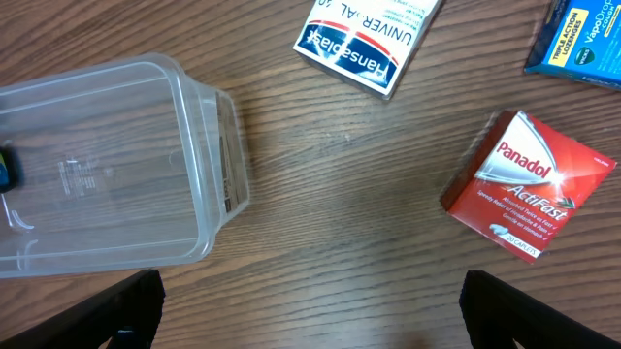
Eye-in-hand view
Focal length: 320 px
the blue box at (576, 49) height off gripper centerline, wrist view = 6 centimetres up
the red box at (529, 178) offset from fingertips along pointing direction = 12 centimetres
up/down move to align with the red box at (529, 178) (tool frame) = 2 centimetres down
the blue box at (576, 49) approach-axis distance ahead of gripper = 15 centimetres
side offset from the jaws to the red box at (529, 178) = 15 centimetres right
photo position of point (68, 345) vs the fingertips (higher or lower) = lower
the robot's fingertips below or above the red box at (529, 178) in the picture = below
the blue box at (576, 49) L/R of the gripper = right
